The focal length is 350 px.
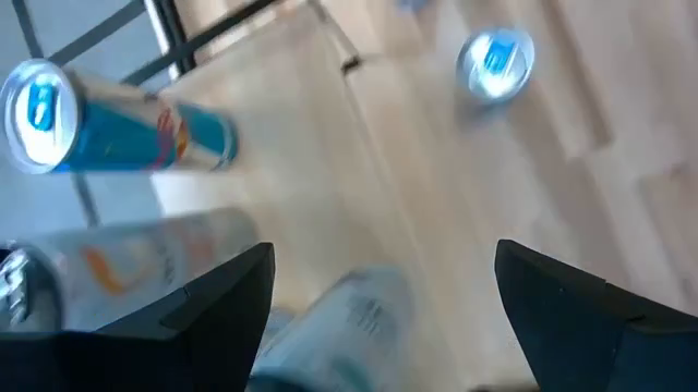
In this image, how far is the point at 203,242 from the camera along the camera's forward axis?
229 mm

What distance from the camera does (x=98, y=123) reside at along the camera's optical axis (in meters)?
0.174

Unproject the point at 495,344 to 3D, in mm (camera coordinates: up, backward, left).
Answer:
(-161, -387, -159)

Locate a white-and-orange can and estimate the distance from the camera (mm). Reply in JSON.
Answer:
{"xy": [120, 261], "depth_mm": 170}

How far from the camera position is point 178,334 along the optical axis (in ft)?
0.189

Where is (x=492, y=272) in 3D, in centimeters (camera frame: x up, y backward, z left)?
(-8.1, -38.4, -15.4)

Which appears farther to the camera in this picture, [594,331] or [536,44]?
[536,44]

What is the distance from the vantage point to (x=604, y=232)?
35.1cm

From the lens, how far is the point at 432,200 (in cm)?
39.6

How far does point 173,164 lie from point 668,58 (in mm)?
440

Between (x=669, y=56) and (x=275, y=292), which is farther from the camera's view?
(x=669, y=56)

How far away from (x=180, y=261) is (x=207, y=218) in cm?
5.3

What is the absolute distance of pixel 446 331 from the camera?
0.401 m

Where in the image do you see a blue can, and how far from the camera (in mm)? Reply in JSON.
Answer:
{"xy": [109, 124], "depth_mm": 180}

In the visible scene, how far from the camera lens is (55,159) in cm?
16.8

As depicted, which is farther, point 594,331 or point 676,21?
point 676,21

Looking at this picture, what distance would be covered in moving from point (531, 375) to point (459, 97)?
12.23 inches

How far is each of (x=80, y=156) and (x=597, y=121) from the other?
42.0cm

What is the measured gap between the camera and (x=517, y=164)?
370mm
